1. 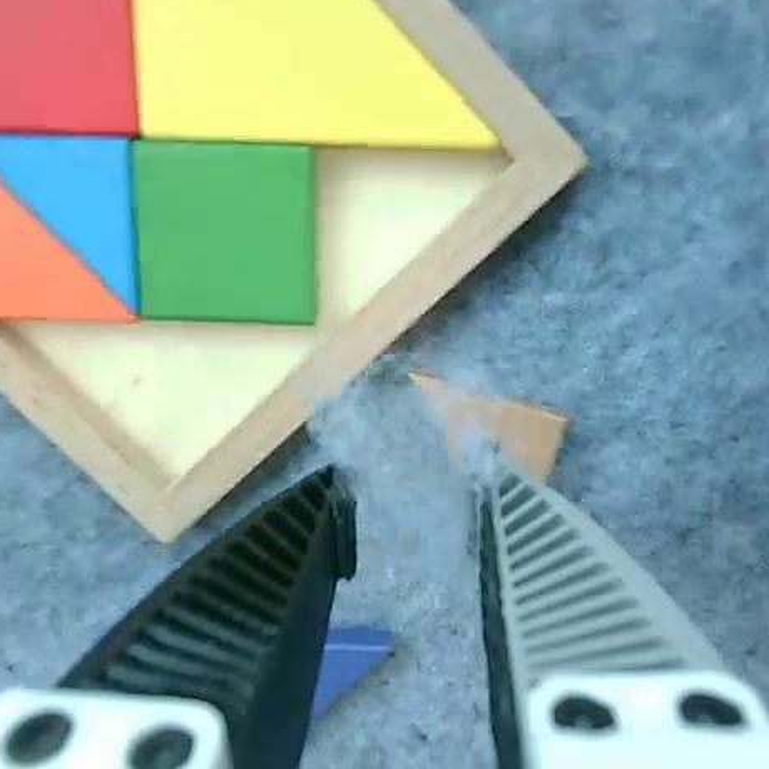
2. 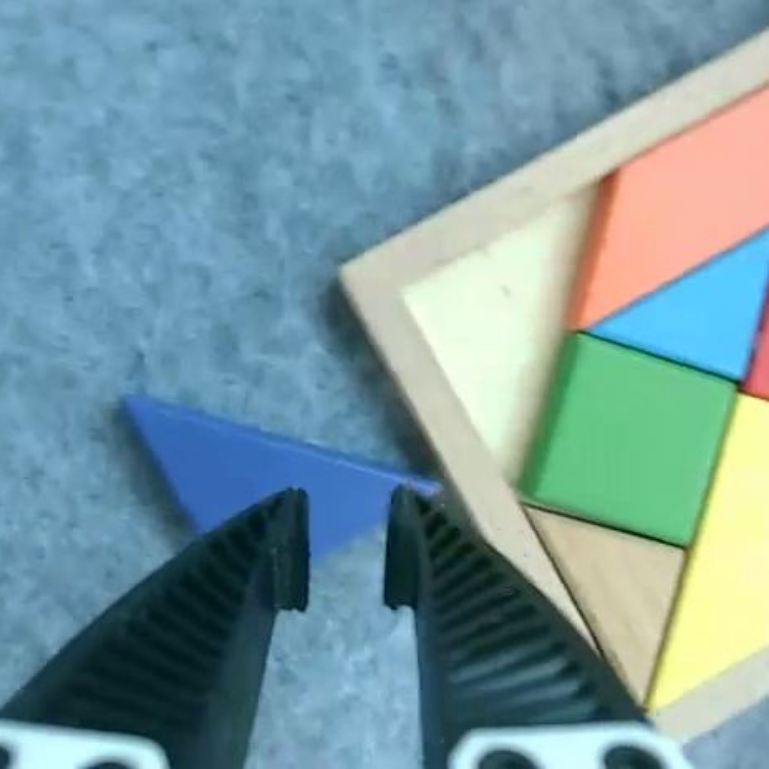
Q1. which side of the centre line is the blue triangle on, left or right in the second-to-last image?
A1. left

